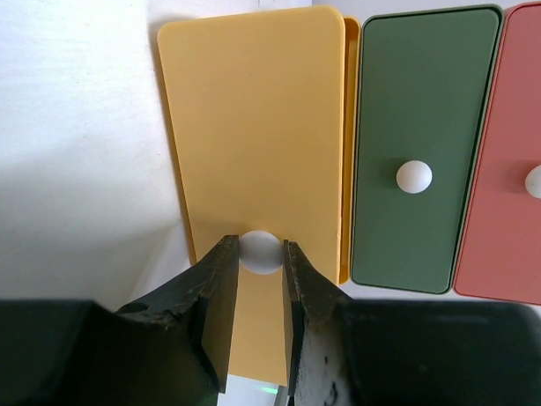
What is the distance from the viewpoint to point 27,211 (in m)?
0.085

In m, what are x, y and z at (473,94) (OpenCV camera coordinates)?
(0.116, -0.062, 0.195)

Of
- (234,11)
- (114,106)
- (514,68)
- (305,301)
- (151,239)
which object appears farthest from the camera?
(234,11)

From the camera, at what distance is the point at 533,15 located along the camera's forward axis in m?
0.176

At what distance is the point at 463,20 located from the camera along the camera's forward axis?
18.3cm

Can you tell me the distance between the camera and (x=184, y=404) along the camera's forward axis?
2.88 inches

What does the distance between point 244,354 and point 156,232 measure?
3.69 inches

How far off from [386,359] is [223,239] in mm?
114

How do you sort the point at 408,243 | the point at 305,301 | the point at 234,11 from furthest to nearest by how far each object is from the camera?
the point at 408,243 → the point at 234,11 → the point at 305,301

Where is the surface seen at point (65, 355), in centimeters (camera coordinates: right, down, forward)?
(-2.0, 1.5, 3.4)

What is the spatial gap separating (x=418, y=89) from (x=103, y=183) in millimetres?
178

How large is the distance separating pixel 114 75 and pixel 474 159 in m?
0.200

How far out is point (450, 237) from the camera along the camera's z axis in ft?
0.762

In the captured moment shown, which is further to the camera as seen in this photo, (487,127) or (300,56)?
(487,127)

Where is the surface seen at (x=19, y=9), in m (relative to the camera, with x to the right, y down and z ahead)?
(-0.058, -0.045, 0.081)

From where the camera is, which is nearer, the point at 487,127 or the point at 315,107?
the point at 315,107

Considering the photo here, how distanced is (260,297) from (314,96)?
98mm

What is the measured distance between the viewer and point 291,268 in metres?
0.107

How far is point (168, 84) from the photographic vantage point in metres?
0.136

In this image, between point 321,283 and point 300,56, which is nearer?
point 321,283

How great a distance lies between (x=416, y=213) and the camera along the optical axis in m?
0.232

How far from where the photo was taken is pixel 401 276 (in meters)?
0.255
